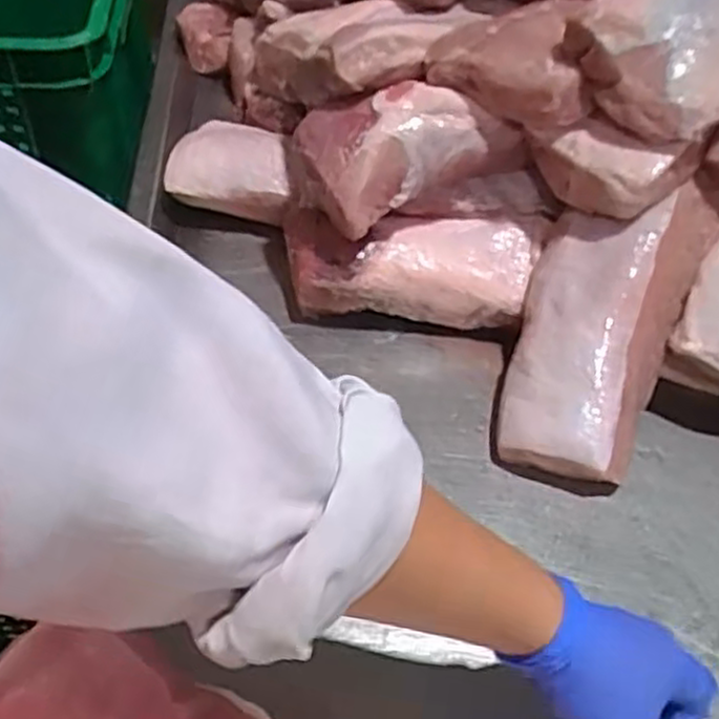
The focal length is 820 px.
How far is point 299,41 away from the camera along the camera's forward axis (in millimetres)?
742

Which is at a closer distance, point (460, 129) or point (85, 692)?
point (85, 692)

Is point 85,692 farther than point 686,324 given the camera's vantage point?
No

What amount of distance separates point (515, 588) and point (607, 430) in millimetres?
259

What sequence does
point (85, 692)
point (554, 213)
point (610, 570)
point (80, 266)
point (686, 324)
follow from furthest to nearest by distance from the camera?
point (554, 213) > point (686, 324) > point (610, 570) > point (85, 692) > point (80, 266)

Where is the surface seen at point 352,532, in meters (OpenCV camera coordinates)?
(-0.003, 0.070, 0.332)

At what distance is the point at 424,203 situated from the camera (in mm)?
721

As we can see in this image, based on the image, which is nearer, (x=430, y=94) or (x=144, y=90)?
(x=430, y=94)

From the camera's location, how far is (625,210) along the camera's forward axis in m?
0.665

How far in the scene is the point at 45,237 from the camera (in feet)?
0.900

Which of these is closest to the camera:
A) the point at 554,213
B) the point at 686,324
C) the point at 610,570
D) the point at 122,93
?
the point at 610,570

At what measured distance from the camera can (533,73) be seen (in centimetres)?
65.5

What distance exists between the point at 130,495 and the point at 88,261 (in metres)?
0.083

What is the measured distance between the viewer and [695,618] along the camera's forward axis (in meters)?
0.586

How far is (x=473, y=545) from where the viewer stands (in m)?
0.399

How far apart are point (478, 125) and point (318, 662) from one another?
444mm

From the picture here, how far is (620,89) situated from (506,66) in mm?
91

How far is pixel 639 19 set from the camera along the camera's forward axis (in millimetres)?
624

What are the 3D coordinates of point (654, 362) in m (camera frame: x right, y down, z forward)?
(0.240, 0.002, 0.666)

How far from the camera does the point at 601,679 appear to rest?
416 millimetres

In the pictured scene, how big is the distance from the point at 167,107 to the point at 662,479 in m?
0.745

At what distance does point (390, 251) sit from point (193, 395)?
442 millimetres

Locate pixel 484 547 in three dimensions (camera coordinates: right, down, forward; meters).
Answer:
(0.061, 0.092, 0.402)
